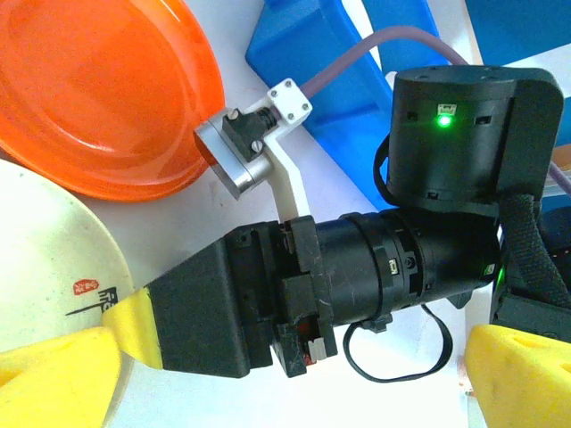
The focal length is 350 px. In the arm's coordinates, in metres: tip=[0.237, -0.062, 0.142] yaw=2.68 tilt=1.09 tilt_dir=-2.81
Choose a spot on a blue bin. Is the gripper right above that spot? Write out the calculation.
Blue bin: at (300, 35)
Where the gripper would land: (133, 329)
Error right in the picture ≈ 0.103 m
Error up in the picture ≈ 0.201 m
Picture right, in the arm's axes = (cos(yaw), sin(yaw)) = (cos(2.68), sin(2.68)) = (-0.895, 0.445)
Picture up, in the arm's axes = (-sin(yaw), cos(yaw)) = (-0.445, -0.895)
Move = error right · picture right + error up · picture up = 0.103 · (-0.895, 0.445) + 0.201 · (-0.445, -0.895) = (-0.182, -0.134) m
Goal = tip + move = (0.237, -0.062) + (-0.182, -0.134) = (0.055, -0.196) m
Distance to move = √((-0.182)² + (-0.134)²) = 0.226 m
Lined up (within 0.02 m)? 0.226 ≥ 0.02, so no
